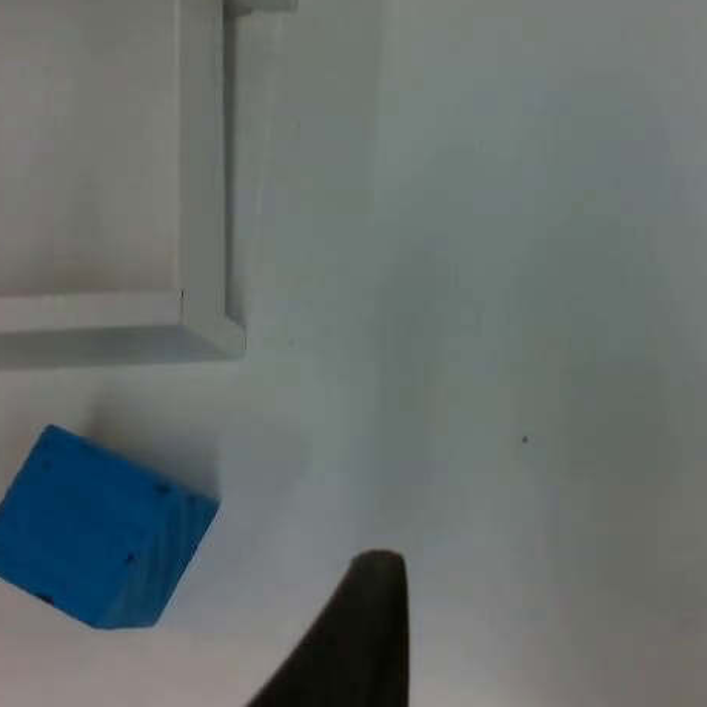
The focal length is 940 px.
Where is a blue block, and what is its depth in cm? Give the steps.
Pixel: (91, 530)
Edges: (10, 486), (179, 578)
Size in the image = √((179 - 10)² + (578 - 486)²) = 192 px
True size ≈ 6.5 cm
Distance = focal length × true size / size in the image = 940 × 6.5 / 192 = 31.8 cm
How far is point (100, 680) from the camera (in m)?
0.337
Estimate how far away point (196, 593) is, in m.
0.342
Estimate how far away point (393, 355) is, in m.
0.362
